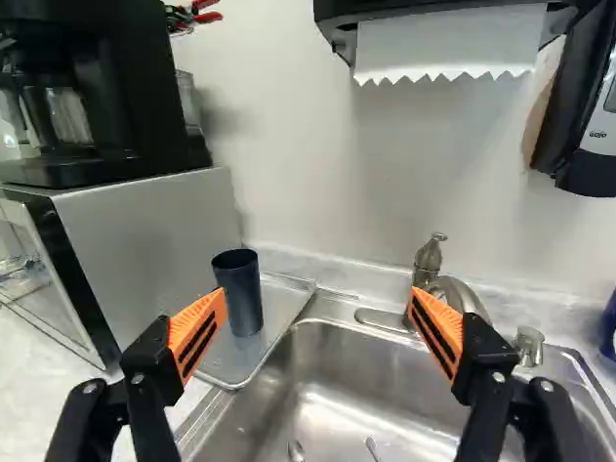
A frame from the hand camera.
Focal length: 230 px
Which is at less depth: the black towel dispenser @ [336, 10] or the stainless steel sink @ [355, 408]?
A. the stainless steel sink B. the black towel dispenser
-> B.
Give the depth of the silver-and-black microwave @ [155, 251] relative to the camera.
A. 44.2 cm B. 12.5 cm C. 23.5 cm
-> A.
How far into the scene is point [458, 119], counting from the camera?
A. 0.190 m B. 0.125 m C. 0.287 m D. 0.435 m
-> D.
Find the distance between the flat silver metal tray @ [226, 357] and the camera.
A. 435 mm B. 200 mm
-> A.
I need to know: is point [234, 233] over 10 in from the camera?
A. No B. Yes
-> B.
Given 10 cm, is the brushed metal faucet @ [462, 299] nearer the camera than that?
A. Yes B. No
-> B.
